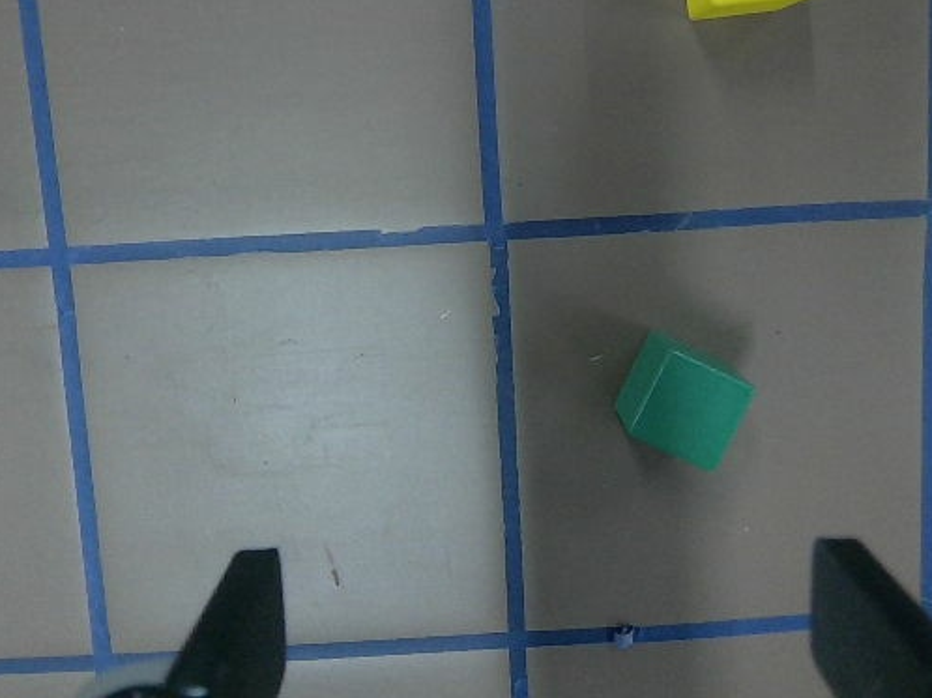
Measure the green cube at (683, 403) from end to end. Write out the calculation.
Physical size: about 6.0 cm
Edges: (630, 376), (737, 430)
Apparent size = sqrt((737 - 630)^2 + (430 - 376)^2) = 120 px
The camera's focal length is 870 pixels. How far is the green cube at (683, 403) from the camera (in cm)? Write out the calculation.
Depth = focal length * physical size / apparent size = 870 * 6.0 / 120 = 43.5 cm
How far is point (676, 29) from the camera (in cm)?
46.4
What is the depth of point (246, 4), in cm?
46.0
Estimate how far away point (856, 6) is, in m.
0.463
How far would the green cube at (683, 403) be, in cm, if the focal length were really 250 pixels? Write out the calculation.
Depth = focal length * physical size / apparent size = 250 * 6.0 / 120 = 12.5 cm
